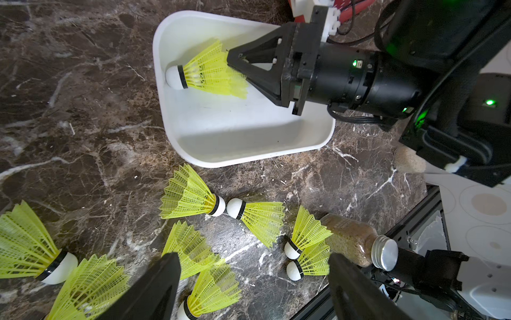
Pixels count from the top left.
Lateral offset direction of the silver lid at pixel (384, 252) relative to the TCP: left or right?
Right
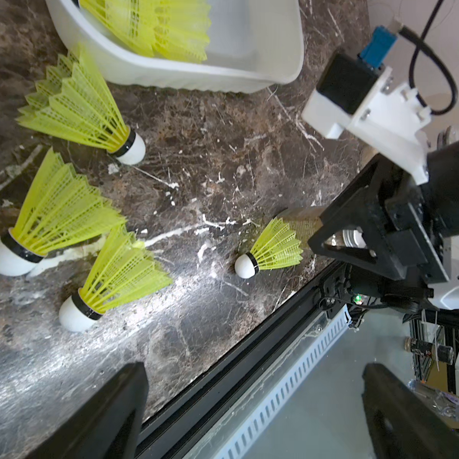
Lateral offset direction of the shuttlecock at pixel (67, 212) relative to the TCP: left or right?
Left
